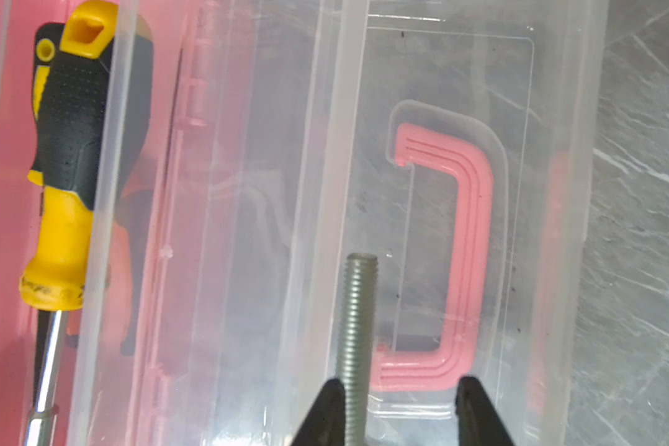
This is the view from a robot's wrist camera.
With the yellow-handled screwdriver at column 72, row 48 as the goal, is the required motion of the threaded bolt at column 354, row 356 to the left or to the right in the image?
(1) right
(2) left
2
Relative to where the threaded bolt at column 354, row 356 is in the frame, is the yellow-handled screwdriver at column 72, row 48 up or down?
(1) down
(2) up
2
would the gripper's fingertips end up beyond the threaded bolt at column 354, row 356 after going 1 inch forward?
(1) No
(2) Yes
2
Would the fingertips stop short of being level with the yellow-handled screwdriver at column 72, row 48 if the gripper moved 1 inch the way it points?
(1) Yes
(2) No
1
